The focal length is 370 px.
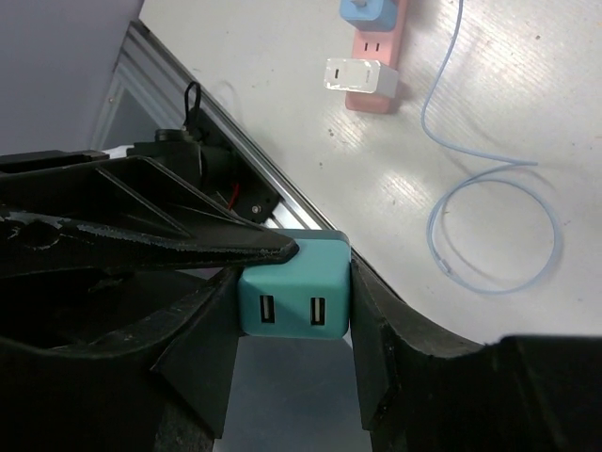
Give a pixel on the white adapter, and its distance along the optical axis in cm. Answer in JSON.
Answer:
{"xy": [359, 75], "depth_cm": 33.6}

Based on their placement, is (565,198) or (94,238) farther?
(565,198)

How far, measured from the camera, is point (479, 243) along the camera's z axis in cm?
38.5

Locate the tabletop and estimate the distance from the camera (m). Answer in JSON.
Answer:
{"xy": [283, 57], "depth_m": 0.468}

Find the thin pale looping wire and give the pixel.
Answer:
[424, 111]

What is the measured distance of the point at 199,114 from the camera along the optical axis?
542 millimetres

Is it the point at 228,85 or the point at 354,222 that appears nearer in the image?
the point at 354,222

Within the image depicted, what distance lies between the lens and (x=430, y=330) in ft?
0.263

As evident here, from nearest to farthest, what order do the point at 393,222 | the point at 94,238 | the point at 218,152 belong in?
the point at 94,238 → the point at 393,222 → the point at 218,152

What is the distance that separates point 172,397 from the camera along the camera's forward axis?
7.3 cm

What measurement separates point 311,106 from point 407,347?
1.405 ft

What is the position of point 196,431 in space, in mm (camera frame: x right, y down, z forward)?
(-27, 50, 88)

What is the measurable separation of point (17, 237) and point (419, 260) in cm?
38.3

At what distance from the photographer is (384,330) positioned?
0.262ft

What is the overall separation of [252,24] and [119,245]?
0.457 metres

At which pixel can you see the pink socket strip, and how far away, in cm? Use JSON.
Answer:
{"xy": [379, 45], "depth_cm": 37.7}

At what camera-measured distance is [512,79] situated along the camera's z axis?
13.62 inches

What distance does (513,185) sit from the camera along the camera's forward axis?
1.183 ft

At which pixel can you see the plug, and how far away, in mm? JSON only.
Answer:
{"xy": [449, 267], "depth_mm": 405}

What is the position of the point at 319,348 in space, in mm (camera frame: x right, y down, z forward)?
(15, 172, 511)

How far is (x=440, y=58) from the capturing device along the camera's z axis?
375 mm

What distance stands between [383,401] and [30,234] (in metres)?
0.102
